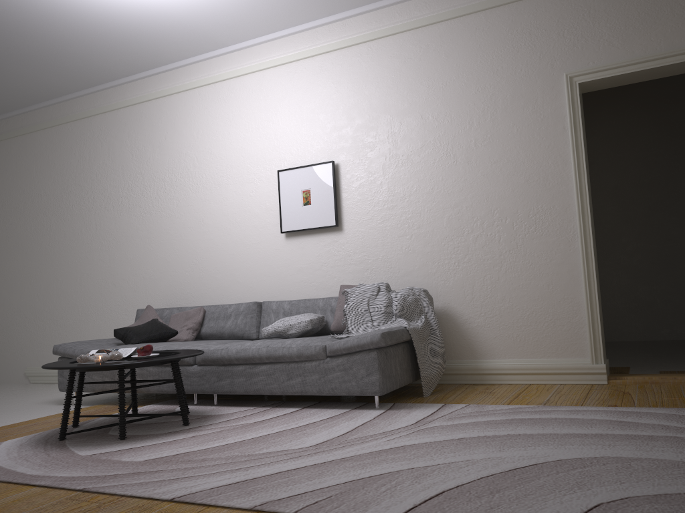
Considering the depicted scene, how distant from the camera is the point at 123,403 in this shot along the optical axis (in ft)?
11.0

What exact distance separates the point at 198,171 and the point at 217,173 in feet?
0.77

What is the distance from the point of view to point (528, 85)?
177 inches

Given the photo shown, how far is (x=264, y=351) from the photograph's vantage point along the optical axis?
13.2ft

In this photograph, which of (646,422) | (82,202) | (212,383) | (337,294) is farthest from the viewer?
(82,202)

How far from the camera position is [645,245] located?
715cm

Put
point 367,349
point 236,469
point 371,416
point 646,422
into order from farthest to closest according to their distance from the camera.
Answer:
point 367,349
point 371,416
point 646,422
point 236,469

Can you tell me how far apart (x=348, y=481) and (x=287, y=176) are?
11.4 feet

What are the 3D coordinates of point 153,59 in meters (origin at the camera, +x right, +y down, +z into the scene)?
(-2.10, -1.96, 5.84)

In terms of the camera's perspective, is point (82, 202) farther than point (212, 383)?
Yes

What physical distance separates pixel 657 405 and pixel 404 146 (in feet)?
8.84

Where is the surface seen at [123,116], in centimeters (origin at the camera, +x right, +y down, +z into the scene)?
(-259, -150, 631)

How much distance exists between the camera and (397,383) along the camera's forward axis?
390 cm

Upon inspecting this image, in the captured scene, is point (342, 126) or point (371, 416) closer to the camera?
point (371, 416)

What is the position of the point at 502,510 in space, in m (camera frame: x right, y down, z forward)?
(0.43, 0.81, 1.89)

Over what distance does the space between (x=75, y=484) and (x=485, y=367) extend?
2.94 m

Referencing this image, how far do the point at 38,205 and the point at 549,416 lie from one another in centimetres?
619

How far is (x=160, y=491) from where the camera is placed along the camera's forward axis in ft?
7.63

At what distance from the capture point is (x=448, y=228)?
15.5 feet

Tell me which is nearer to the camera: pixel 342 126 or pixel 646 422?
pixel 646 422

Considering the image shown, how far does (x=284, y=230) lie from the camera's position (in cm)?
530

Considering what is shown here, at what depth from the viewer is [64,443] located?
3.34 meters

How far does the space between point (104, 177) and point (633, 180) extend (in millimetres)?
6157
